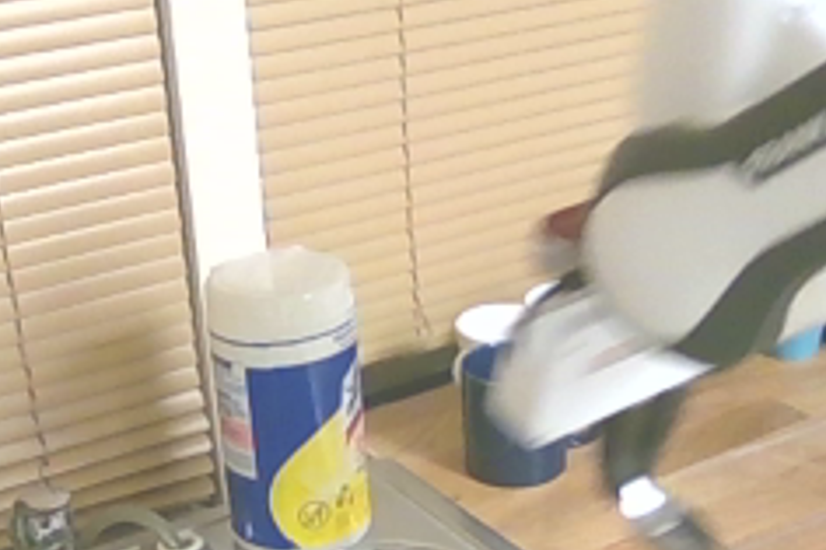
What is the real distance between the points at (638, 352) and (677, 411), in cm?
8.6
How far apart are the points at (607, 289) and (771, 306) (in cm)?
17.9
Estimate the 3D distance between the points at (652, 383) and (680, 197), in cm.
23.0
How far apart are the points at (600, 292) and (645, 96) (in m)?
0.103
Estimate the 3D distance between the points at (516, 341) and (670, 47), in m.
0.168
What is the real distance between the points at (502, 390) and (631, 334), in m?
0.073
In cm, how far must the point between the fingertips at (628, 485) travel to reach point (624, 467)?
3.0
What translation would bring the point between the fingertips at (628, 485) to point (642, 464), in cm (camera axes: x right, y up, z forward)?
0.2, 1.5, -2.9
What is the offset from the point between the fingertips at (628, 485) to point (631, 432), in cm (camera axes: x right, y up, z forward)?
-1.0, 3.4, -5.4
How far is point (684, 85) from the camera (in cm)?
62.7
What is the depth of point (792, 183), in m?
0.498
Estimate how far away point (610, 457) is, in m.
0.824
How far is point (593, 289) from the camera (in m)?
0.698
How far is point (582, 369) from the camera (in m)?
0.709
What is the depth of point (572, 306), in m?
0.696
